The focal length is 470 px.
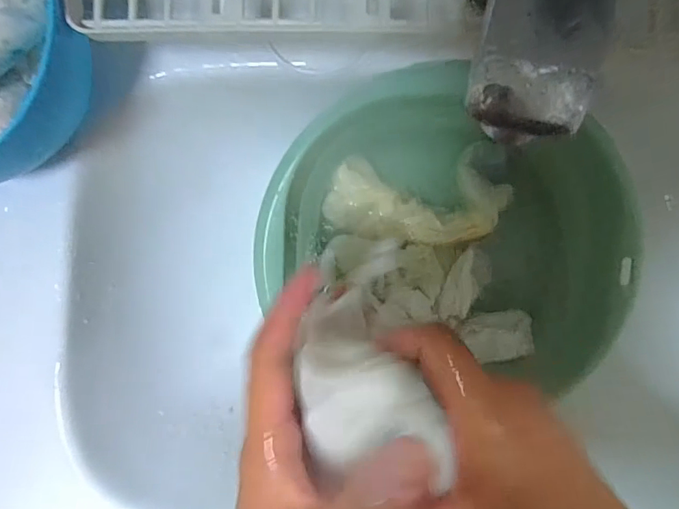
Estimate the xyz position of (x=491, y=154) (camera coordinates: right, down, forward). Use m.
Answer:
(0.116, -0.077, 0.359)

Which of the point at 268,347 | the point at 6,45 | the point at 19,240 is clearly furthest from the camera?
the point at 19,240

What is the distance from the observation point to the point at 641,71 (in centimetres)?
32.1

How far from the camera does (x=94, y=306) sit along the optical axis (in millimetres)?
315

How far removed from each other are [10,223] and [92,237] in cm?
6.3

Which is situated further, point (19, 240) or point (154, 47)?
point (19, 240)

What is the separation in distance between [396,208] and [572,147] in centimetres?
12.9

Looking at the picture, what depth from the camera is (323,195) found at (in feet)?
1.185

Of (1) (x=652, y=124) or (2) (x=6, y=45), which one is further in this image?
(1) (x=652, y=124)

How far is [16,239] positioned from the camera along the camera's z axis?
327 mm

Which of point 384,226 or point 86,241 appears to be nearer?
point 86,241

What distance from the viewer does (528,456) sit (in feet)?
0.567

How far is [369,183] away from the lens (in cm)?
35.7

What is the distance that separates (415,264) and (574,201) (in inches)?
4.76

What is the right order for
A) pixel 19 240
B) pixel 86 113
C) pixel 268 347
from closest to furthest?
pixel 268 347 < pixel 86 113 < pixel 19 240

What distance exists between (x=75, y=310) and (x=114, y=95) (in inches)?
5.45

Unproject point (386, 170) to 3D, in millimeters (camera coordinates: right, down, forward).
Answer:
(36, -65, 361)

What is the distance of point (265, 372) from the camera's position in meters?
0.207

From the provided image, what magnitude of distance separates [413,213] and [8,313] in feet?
0.983

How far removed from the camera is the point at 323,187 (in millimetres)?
358

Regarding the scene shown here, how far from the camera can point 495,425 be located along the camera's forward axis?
178 millimetres

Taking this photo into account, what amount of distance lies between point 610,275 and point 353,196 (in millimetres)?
188

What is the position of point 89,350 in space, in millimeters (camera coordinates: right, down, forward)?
(-164, 63, 310)
